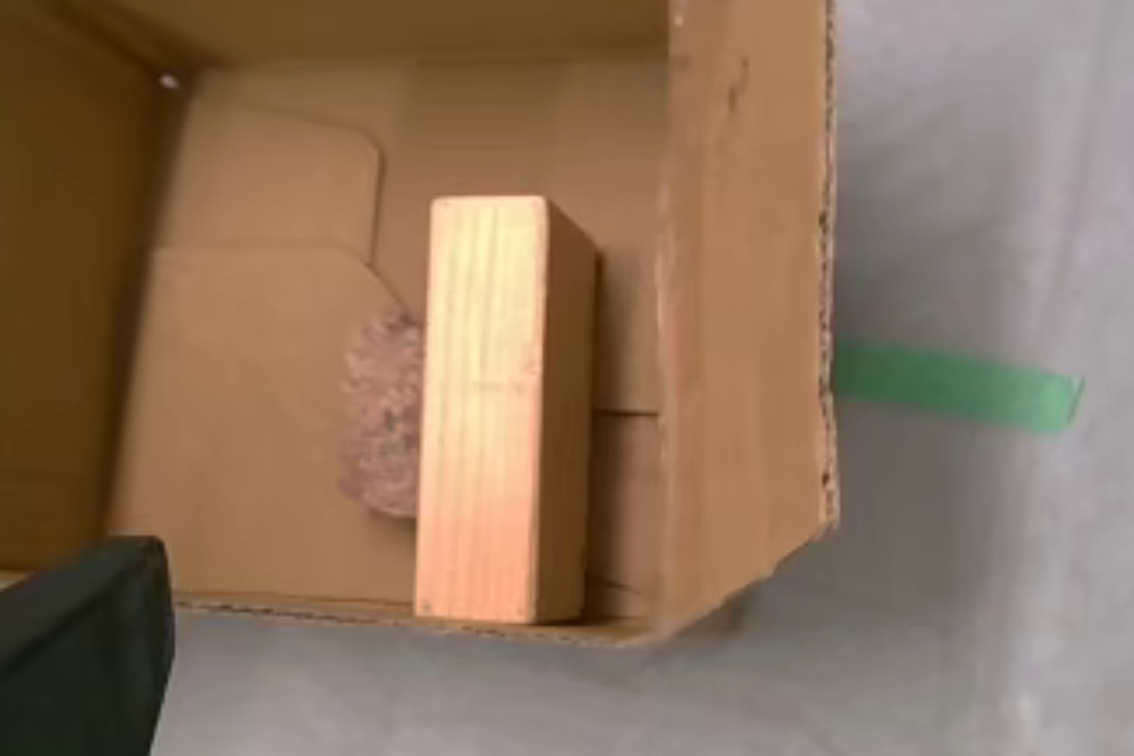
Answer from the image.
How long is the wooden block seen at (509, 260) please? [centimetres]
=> 11.7
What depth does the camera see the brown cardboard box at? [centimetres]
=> 42.9
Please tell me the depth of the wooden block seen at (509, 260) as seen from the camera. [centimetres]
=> 38.4
